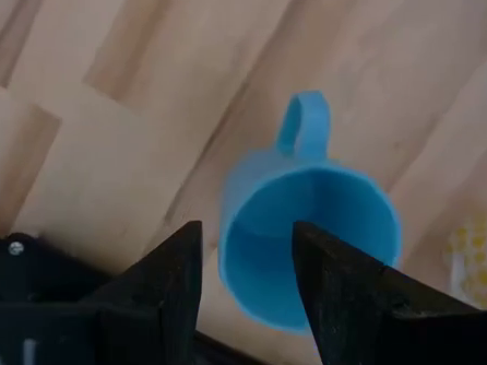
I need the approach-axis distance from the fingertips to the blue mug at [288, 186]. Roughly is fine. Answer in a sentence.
The remaining forward travel before the fingers are even with the blue mug at [288, 186] is 14 cm.
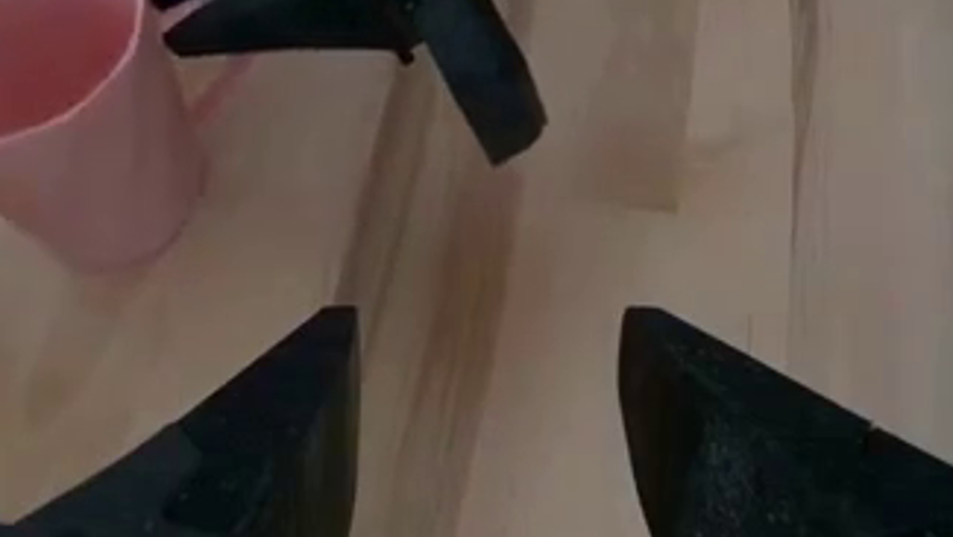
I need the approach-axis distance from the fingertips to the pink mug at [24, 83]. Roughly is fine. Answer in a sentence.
The remaining forward travel before the fingers are even with the pink mug at [24, 83] is 24 cm.
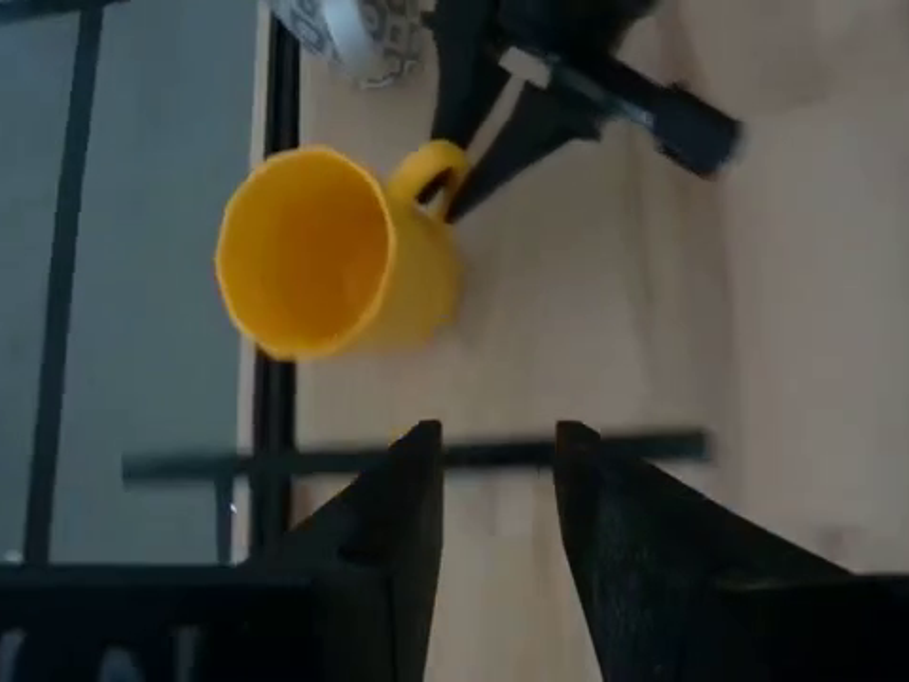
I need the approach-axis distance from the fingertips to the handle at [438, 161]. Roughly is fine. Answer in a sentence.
The remaining forward travel before the fingers are even with the handle at [438, 161] is 17 cm.
